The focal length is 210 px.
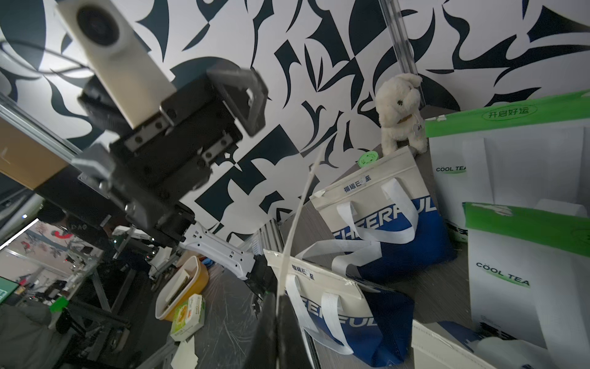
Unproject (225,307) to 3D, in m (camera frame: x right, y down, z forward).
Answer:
(-0.210, 0.409, 0.745)

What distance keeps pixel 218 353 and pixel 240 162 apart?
0.580 m

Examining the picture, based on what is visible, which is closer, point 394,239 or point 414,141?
point 394,239

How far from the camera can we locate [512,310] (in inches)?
9.50

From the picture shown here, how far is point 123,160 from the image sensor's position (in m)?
0.167

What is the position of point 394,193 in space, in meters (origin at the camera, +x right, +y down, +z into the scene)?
(0.193, 0.012, 0.359)

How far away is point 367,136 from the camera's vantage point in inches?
32.86

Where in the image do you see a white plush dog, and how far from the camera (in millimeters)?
(400, 112), 572 millimeters

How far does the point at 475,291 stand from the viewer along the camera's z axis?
271 mm

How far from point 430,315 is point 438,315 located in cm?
1.5

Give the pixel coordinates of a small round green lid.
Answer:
[368, 159]

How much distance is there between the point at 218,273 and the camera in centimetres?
90.7

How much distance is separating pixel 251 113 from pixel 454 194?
399 mm

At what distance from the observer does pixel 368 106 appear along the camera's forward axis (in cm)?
78.1

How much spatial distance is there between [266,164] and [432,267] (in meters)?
0.577

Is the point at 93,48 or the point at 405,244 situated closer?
the point at 93,48

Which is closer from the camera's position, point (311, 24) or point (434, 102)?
point (311, 24)

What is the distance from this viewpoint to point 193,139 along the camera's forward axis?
192mm

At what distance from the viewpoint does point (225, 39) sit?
594 millimetres
